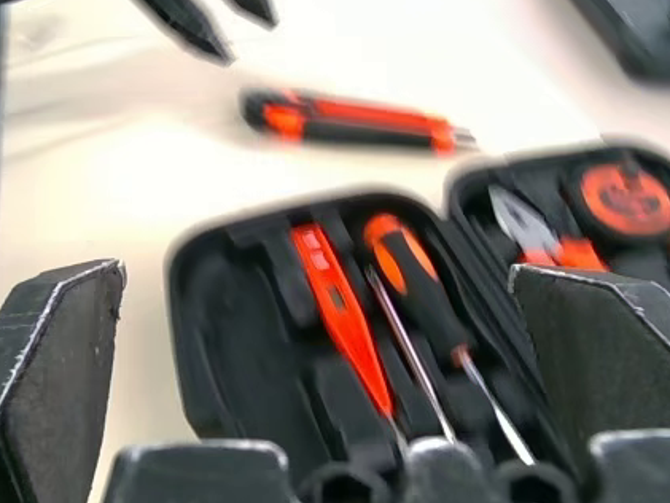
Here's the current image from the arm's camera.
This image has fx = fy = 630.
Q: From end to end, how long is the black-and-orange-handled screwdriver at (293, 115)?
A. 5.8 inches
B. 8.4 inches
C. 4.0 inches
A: A
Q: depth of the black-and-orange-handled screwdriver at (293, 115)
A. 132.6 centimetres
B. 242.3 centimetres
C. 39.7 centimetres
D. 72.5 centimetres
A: C
